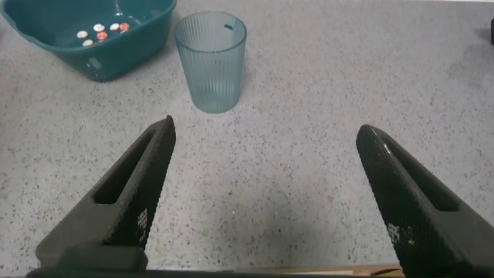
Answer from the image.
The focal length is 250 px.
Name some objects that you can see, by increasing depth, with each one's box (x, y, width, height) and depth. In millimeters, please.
1. clear ribbed cup: [174, 12, 73, 101], 348 mm
2. teal plastic bowl: [0, 0, 176, 81], 402 mm

